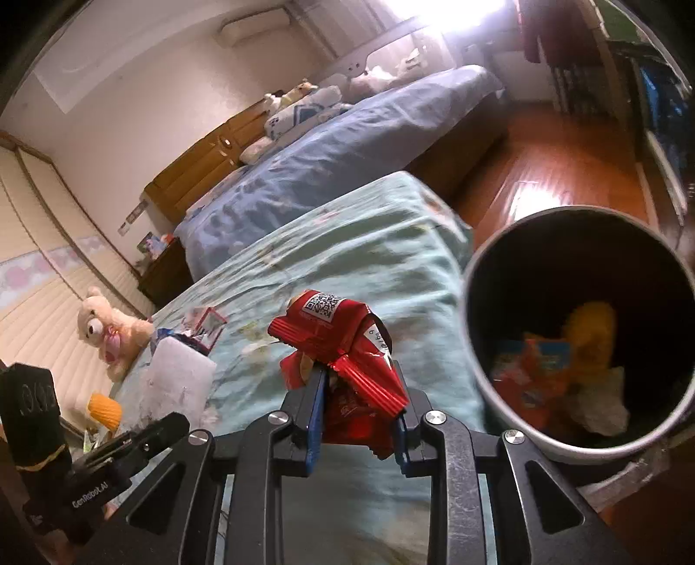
Along the camera's viewing axis, the point at x=368, y=121 is 0.655 metres out.
Comparing how far the point at x=283, y=164 and the point at x=382, y=259 are from the camera, the farther is the point at x=283, y=164.
The range from the camera to the point at x=426, y=117 is 0.738 metres.
The point at x=382, y=259 and the point at x=426, y=117 are 0.828 metres apart.
Measured from the camera, the closer of the point at x=325, y=100 and the point at x=163, y=321 is the point at x=163, y=321.
A straight line from the point at x=325, y=100 to the point at x=283, y=164 would be 1.209 metres long.
